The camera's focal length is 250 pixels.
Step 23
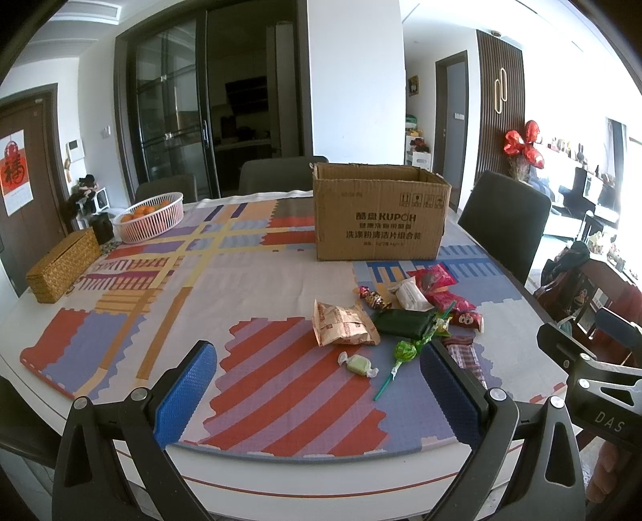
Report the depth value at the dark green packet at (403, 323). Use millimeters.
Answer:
The camera is separated from the dark green packet at (403, 323) by 280 mm.
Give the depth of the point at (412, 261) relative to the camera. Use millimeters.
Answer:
From the lens, the point at (412, 261) is about 435 mm away.
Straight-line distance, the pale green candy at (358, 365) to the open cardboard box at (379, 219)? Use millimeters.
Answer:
The Euclidean distance from the pale green candy at (358, 365) to the open cardboard box at (379, 219) measures 239 mm.
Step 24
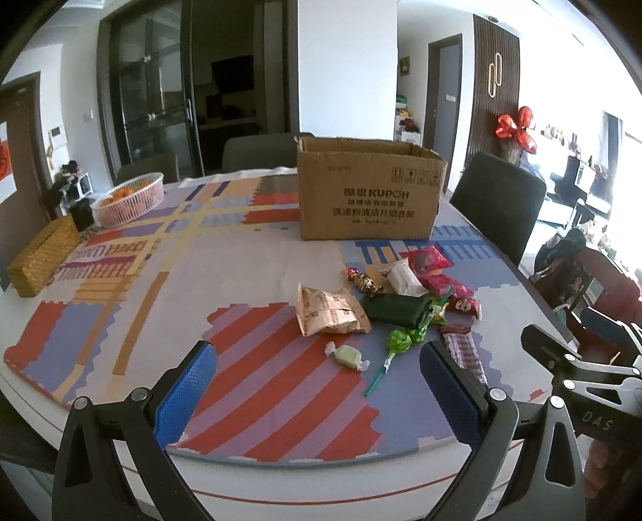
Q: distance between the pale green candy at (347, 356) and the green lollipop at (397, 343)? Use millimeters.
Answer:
Measured in 3D, the distance from the pale green candy at (347, 356) to the green lollipop at (397, 343) is 51 mm.
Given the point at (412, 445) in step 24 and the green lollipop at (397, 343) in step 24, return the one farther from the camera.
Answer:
Between the point at (412, 445) in step 24 and the green lollipop at (397, 343) in step 24, the greater distance from the camera belongs to the green lollipop at (397, 343) in step 24.
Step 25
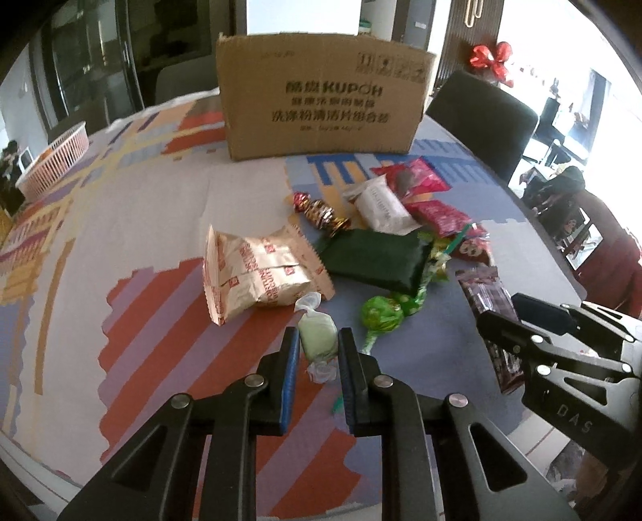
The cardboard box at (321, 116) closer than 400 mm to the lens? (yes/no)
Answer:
Yes.
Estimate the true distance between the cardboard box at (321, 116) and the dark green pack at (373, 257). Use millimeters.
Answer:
In the real scene, the cardboard box at (321, 116) and the dark green pack at (373, 257) are separated by 174 mm, point to point.
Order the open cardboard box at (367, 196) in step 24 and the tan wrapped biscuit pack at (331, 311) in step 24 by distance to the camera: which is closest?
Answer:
Looking at the open cardboard box at (367, 196) in step 24 and the tan wrapped biscuit pack at (331, 311) in step 24, the camera sits closer to the tan wrapped biscuit pack.
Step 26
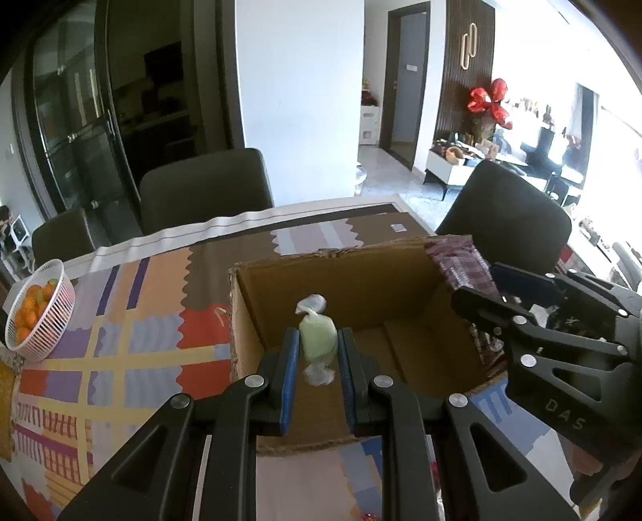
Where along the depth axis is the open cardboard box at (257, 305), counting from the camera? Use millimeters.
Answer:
The range from the camera to the open cardboard box at (257, 305) is 231 mm.
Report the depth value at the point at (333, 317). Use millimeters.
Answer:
The distance between the lens and the point at (333, 317) is 274 mm.
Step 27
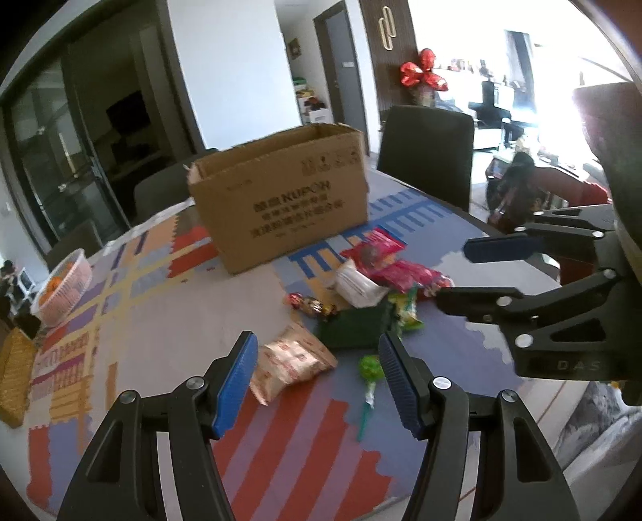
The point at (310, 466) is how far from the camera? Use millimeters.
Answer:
The point at (310, 466) sits 154 mm from the camera.
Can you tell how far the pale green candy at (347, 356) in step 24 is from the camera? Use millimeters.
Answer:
The distance between the lens and the pale green candy at (347, 356) in step 24 is 231 mm.
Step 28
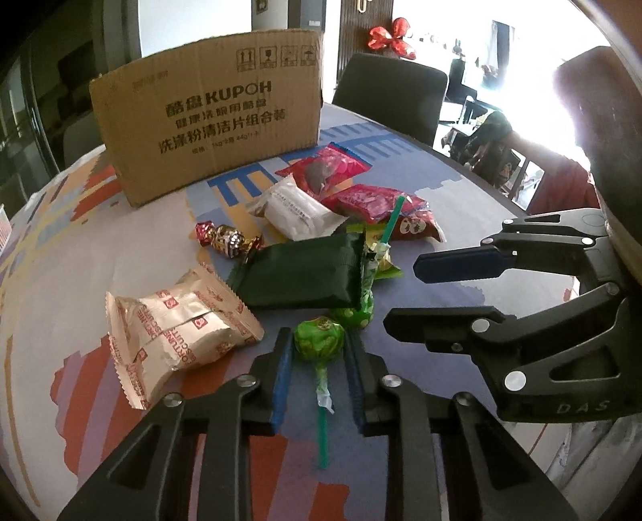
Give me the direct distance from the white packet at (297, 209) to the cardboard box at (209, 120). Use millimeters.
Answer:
The distance from the white packet at (297, 209) to the cardboard box at (209, 120) is 134 mm.
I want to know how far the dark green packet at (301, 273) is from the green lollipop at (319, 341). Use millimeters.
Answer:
The vector from the dark green packet at (301, 273) to the green lollipop at (319, 341) has a length of 39 mm.
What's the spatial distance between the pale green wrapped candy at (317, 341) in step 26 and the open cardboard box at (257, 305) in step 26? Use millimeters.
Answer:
The Euclidean distance from the pale green wrapped candy at (317, 341) in step 26 to the open cardboard box at (257, 305) in step 26 measures 128 mm.
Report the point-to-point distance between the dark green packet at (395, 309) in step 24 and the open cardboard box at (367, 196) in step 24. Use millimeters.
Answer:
A string stretched from the dark green packet at (395, 309) in step 24 to the open cardboard box at (367, 196) in step 24 would measure 182 mm.
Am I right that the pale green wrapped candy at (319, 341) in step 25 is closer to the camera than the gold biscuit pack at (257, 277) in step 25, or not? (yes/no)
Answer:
Yes.
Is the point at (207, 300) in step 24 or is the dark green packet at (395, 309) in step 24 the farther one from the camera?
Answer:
When the point at (207, 300) in step 24 and the dark green packet at (395, 309) in step 24 are compared by camera distance, the farther is the point at (207, 300) in step 24.
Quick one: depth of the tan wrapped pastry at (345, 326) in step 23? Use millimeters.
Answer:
The camera sees the tan wrapped pastry at (345, 326) in step 23 at a depth of 271 mm.
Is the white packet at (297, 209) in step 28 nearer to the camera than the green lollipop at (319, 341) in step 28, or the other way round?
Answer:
Measured from the camera, the closer of the green lollipop at (319, 341) in step 28 and the white packet at (297, 209) in step 28 is the green lollipop.
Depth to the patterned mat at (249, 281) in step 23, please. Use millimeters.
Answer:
The patterned mat at (249, 281) in step 23 has a depth from the camera of 402 mm.
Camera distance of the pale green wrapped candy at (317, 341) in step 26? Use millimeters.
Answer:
In camera coordinates, the pale green wrapped candy at (317, 341) in step 26 has a depth of 117 mm.
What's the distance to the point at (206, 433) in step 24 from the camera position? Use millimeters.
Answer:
The point at (206, 433) in step 24 has a depth from the camera of 170 mm.
